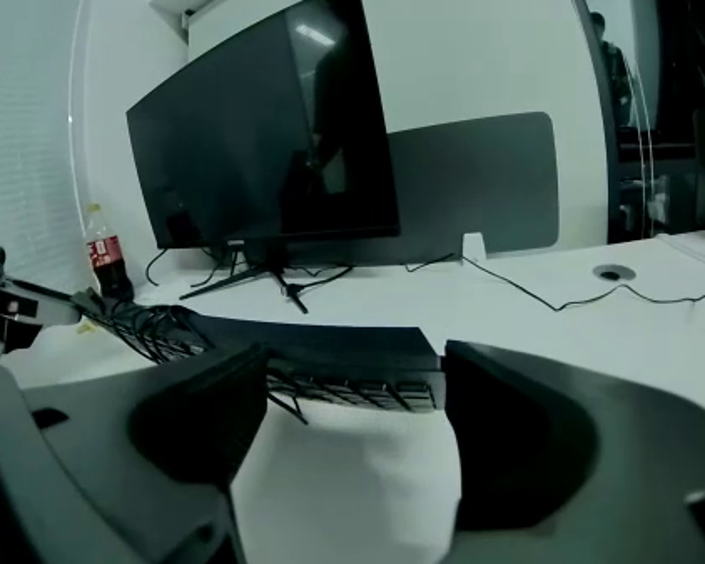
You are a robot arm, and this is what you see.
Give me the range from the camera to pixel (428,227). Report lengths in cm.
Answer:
43.6 cm.
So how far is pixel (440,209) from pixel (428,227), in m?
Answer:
0.040 m.
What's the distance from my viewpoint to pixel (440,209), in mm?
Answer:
414 mm.
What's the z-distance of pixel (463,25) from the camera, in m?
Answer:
0.392 m.
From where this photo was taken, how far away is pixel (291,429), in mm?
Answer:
206 mm.
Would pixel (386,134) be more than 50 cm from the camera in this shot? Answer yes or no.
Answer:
No.
